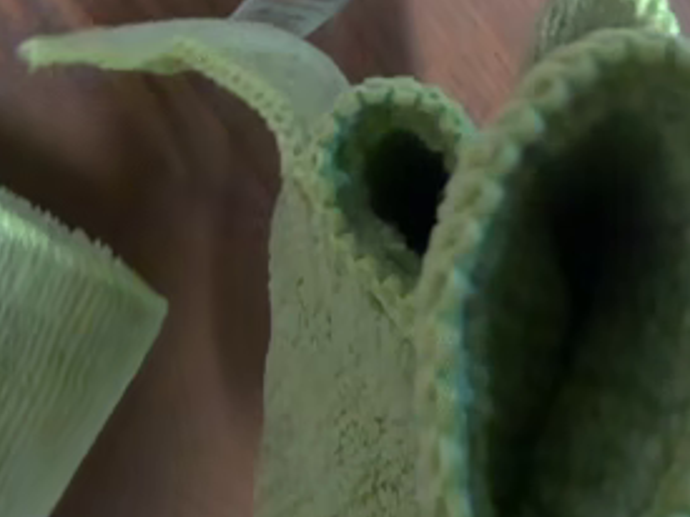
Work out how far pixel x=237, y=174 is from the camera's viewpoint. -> roughly 277mm
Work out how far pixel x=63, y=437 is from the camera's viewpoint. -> roughly 178mm
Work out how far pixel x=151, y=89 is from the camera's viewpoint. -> roughly 261mm
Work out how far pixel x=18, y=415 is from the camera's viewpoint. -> roughly 171mm
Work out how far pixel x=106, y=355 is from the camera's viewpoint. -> roughly 181mm
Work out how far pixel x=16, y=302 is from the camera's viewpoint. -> roughly 169mm
